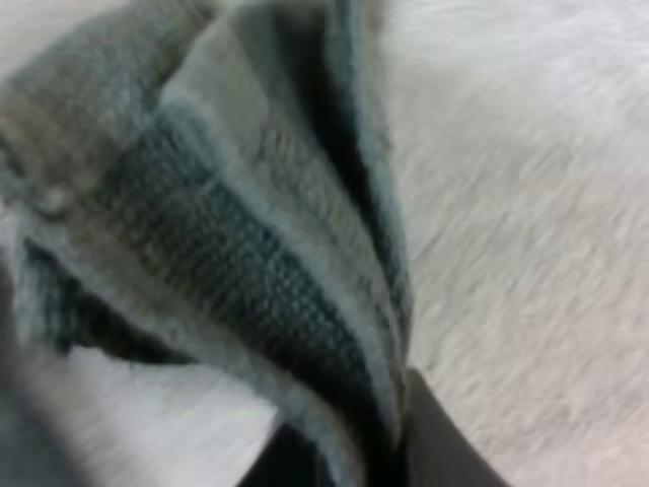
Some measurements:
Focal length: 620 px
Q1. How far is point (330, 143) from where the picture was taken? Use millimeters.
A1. 123 millimeters

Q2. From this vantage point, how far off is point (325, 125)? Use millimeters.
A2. 122 millimeters

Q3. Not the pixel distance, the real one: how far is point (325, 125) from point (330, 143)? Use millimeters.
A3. 4 millimeters

